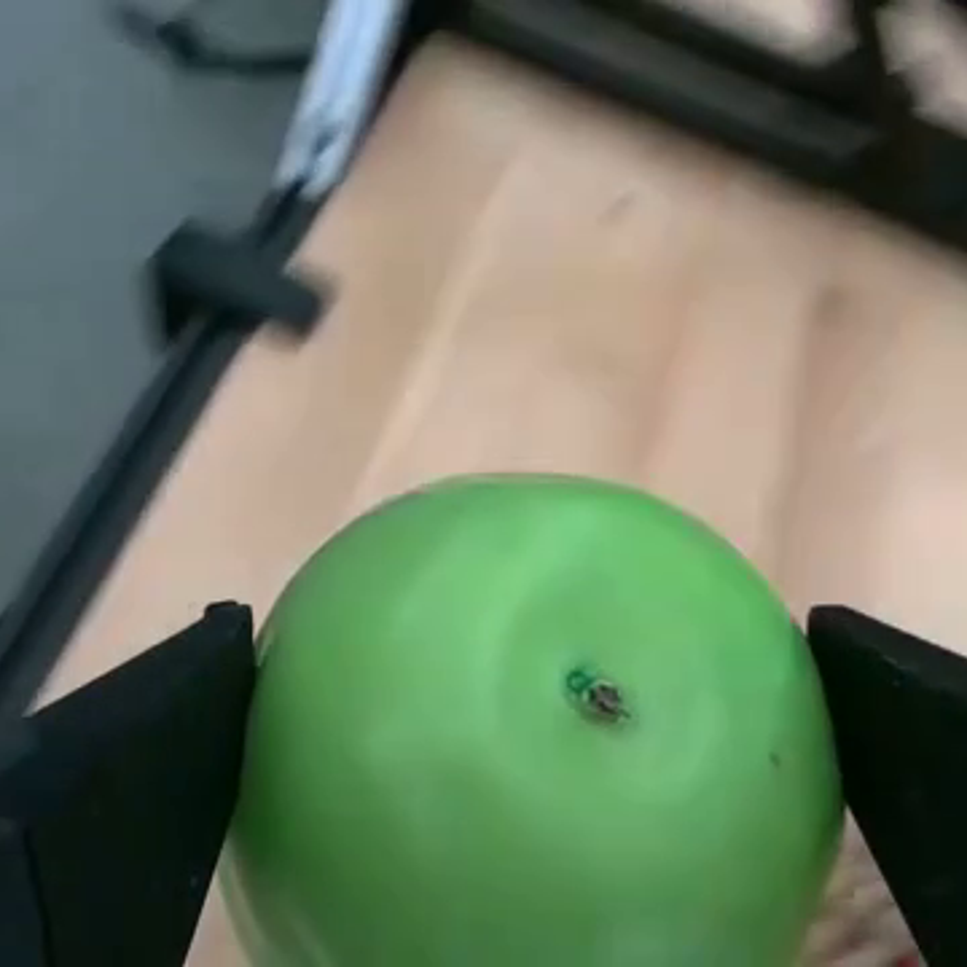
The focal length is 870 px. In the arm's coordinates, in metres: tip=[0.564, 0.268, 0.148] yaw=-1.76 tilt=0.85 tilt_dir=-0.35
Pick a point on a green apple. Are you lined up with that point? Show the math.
Green apple: pixel (533, 713)
Where the gripper would land if lowered vertically: (541, 633)
Offset right in the image ≈ -0.007 m
Offset up in the image ≈ -0.016 m
Image right, in the arm's axes = (cos(yaw), sin(yaw)) = (cos(-1.76), sin(-1.76)) = (-0.188, -0.982)
Image up, in the arm's axes = (-sin(yaw), cos(yaw)) = (0.982, -0.188)
Move = offset right × image right + offset up × image up = -0.007 × (-0.188, -0.982) + (-0.016) × (0.982, -0.188) = (-0.014, 0.010) m
Goal = tip + move = (0.564, 0.268) + (-0.014, 0.010) = (0.550, 0.278) m
Distance to move = √((-0.014)² + 0.010²) = 0.017 m
Lined up (within 0.02 m)? 0.017 < 0.02, so yes
